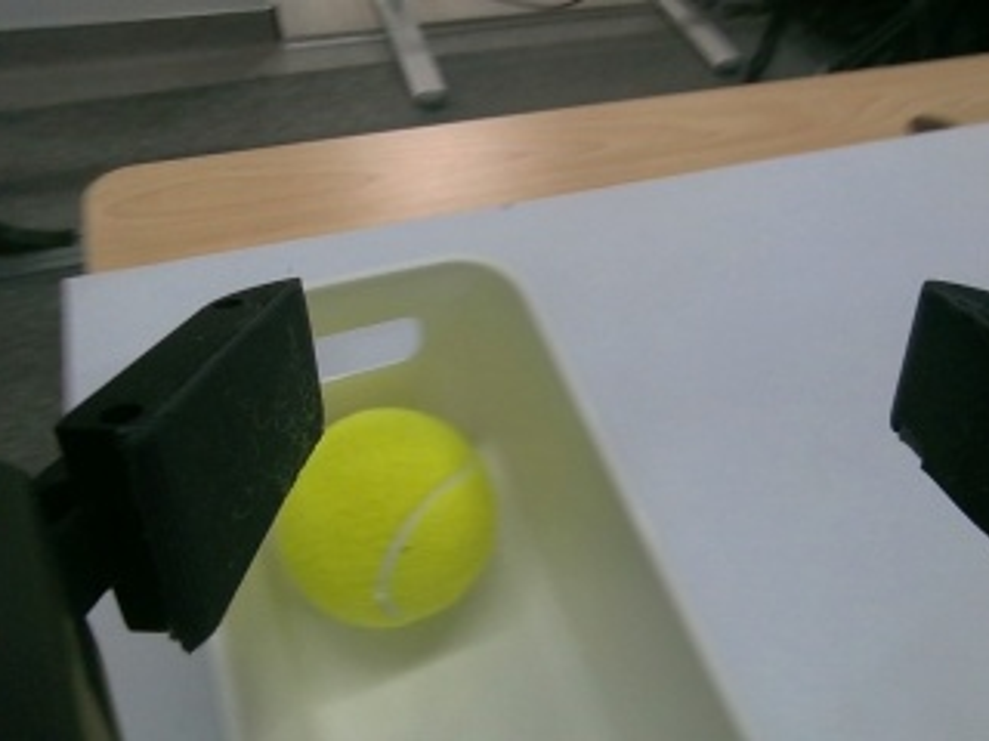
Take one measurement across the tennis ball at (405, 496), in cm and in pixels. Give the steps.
True size ≈ 6.6 cm
Opposite edges: (344, 619), (443, 421)
Size in pixels = sqrt((443 - 344)^2 + (619 - 421)^2) = 221 px
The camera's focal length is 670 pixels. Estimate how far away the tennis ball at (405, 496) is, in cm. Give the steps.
Distance = focal length * true size / size in pixels = 670 * 6.6 / 221 = 20.0 cm
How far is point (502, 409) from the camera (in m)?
0.219
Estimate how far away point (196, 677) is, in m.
0.214
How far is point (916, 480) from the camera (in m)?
0.286
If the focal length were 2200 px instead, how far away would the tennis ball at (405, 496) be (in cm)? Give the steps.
Distance = focal length * true size / size in pixels = 2200 * 6.6 / 221 = 65.7 cm
